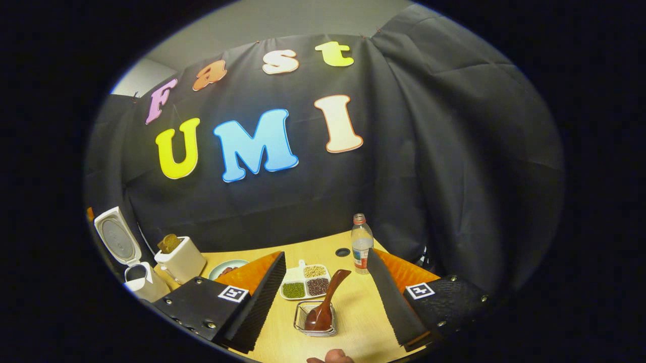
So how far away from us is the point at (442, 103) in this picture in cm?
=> Around 44.0 cm.
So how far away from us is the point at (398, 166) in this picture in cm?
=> Around 64.1 cm.
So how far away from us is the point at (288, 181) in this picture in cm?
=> Around 65.3 cm.
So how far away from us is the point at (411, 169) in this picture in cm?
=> Around 61.7 cm.
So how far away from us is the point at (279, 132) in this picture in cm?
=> Around 62.3 cm.
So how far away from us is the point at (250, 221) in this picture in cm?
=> Around 64.4 cm.
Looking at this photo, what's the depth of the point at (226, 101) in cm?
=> Around 55.0 cm.
